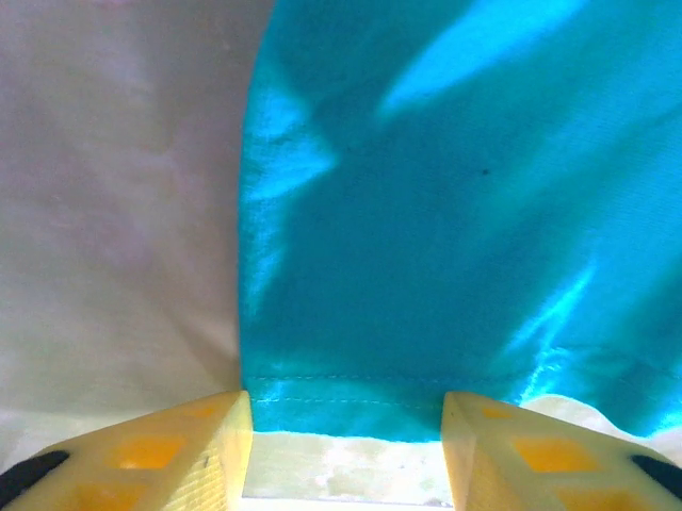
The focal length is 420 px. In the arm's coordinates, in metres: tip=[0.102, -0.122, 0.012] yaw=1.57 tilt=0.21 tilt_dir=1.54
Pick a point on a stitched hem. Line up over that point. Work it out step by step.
Stitched hem: pixel (352, 389)
Going straight down, the gripper lands at: (345, 385)
Offset right in the picture ≈ 0.001 m
Offset up in the picture ≈ 0.002 m
Picture right, in the arm's axes = (cos(yaw), sin(yaw)) = (cos(1.57), sin(1.57)) = (0.001, 1.000)
Picture up, in the arm's axes = (-sin(yaw), cos(yaw)) = (-1.000, 0.001)
Move = offset right · picture right + offset up · picture up = 0.001 · (0.001, 1.000) + 0.002 · (-1.000, 0.001) = (-0.002, 0.001) m
New position = tip + move = (0.102, -0.122) + (-0.002, 0.001) = (0.100, -0.121) m
Length of the move = √((-0.002)² + 0.001²) = 0.002 m
Lined up already (within 0.02 m)? 0.002 < 0.02, so yes
